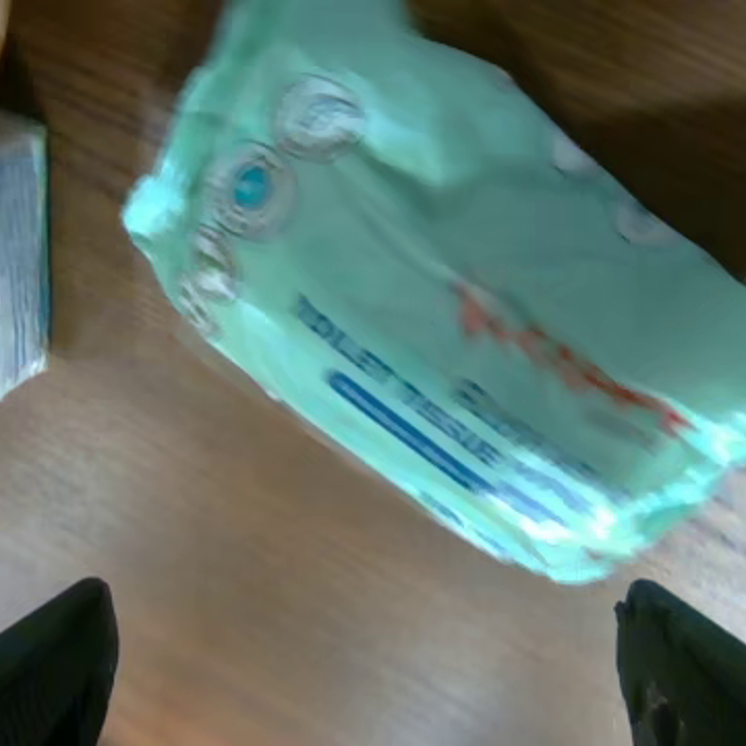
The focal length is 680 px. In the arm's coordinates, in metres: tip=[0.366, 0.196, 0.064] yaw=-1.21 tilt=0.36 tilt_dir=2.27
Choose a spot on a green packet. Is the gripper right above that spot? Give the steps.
Green packet: at (398, 247)
Where the gripper would land: (412, 493)
Gap right in the picture ≈ -0.006 m
Gap up in the picture ≈ 0.041 m
Picture right, in the arm's axes = (cos(yaw), sin(yaw)) = (cos(-1.21), sin(-1.21)) = (0.353, -0.936)
Picture up, in the arm's axes = (-sin(yaw), cos(yaw)) = (0.936, 0.353)
Move = gap right · picture right + gap up · picture up = -0.006 · (0.353, -0.936) + 0.041 · (0.936, 0.353) = (0.036, 0.020) m
Goal = tip + move = (0.366, 0.196) + (0.036, 0.020) = (0.402, 0.216) m
Length of the move = √(0.036² + 0.020²) = 0.041 m
Lined up (within 0.02 m)? 0.041 ≥ 0.02, so no
